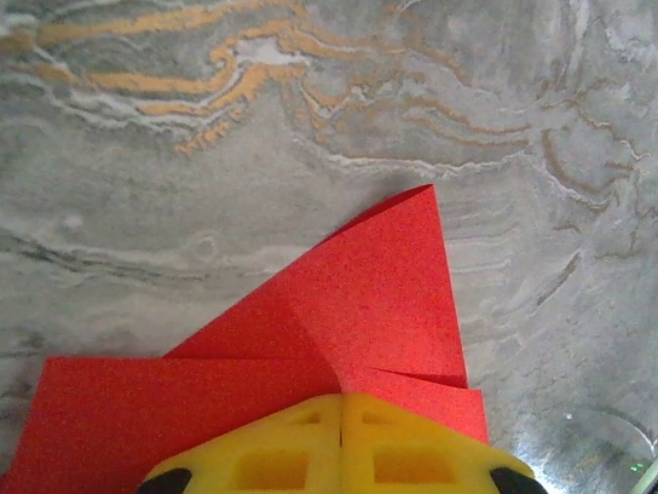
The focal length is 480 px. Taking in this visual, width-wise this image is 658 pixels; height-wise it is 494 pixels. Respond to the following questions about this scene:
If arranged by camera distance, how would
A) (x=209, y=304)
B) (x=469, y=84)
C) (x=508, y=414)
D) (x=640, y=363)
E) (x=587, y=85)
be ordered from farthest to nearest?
(x=640, y=363) → (x=508, y=414) → (x=587, y=85) → (x=469, y=84) → (x=209, y=304)

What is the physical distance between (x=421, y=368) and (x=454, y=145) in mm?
47

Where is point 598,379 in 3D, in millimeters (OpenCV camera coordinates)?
(110, 54, 193)

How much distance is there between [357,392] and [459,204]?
1.71 inches

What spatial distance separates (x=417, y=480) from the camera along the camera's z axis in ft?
0.24

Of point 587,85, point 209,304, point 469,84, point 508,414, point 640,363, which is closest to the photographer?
point 209,304

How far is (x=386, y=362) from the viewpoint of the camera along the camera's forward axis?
0.308 ft

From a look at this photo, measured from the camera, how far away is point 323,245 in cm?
7.8

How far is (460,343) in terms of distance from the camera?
0.11m

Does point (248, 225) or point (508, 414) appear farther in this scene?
point (508, 414)

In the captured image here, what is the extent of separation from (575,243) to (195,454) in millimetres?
122

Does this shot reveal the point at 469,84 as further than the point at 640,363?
No

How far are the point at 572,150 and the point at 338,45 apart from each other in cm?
8.3

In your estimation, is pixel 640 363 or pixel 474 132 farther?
pixel 640 363

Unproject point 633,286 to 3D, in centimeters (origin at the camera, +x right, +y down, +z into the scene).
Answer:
(12.1, 1.6, 18.6)

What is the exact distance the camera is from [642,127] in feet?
0.49

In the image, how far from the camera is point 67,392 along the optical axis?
0.192ft

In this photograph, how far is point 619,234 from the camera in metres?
0.16

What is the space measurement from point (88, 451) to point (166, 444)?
0.01 metres

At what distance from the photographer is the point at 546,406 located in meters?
0.17

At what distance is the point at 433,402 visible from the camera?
0.11 m

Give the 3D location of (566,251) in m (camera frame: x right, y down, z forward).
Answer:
(0.070, 0.001, 0.138)

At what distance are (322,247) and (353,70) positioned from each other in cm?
2.8
